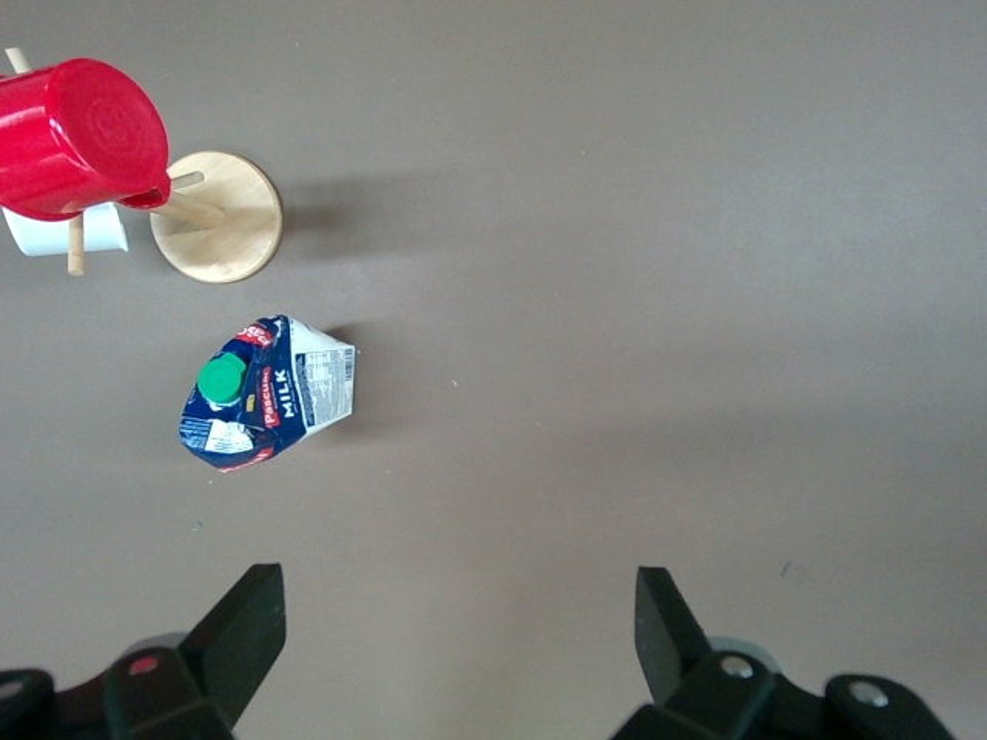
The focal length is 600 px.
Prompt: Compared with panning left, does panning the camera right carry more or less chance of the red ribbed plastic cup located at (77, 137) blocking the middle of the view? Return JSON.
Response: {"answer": "less"}

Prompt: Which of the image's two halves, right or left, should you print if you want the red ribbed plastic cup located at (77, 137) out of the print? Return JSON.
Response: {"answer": "right"}

